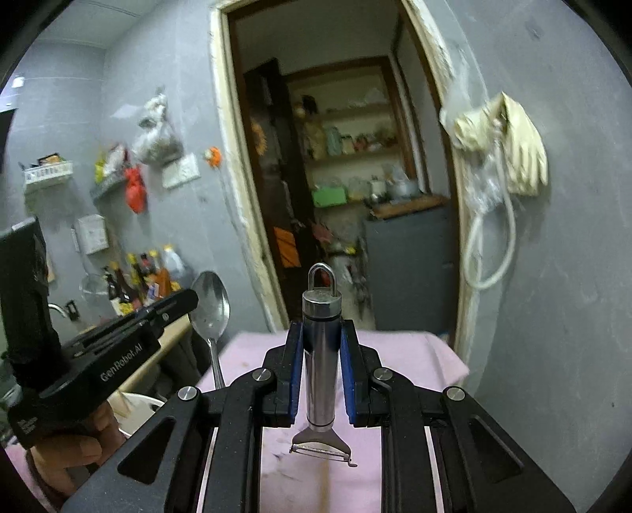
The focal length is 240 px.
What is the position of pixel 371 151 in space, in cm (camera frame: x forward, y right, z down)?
(177.1, 43.6, -92.6)

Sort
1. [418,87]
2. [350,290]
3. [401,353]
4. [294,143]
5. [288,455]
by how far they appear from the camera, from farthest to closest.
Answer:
1. [350,290]
2. [294,143]
3. [418,87]
4. [401,353]
5. [288,455]

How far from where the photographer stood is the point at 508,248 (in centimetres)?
53.4

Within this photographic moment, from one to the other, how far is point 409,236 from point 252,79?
1.468 metres

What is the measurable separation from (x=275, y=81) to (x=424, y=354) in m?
1.737

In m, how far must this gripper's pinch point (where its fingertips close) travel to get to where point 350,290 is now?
1.653

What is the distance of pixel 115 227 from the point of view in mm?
874

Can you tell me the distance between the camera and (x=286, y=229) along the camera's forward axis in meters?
1.617

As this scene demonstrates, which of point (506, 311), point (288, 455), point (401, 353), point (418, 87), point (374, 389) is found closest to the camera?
point (374, 389)

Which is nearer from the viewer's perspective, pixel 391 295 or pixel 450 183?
pixel 450 183

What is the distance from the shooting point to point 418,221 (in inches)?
40.42

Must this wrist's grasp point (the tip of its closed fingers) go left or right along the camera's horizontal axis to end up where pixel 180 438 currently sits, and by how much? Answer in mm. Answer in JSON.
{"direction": "left", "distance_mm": 37}

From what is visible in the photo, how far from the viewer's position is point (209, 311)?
0.181 meters

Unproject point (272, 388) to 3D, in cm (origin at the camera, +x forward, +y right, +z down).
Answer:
(7.4, -1.5, 4.1)

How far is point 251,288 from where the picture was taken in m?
0.855

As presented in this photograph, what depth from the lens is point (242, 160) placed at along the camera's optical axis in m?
0.722

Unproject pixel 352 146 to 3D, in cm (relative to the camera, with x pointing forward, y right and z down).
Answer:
(179.4, 28.3, -97.6)

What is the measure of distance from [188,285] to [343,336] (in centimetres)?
87.3

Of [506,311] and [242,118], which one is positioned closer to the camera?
[506,311]

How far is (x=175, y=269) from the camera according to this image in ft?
2.597

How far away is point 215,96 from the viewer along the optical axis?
62.5 centimetres

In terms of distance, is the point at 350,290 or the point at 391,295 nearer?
the point at 391,295

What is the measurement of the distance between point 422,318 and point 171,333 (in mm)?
1154

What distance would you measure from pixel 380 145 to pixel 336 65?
2.639 feet

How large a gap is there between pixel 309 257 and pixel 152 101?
1.315 m

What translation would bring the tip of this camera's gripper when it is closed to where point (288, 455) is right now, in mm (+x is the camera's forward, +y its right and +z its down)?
(151, -44, 247)

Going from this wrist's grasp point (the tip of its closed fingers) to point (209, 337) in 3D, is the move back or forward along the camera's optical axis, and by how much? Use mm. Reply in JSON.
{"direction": "forward", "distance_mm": 44}
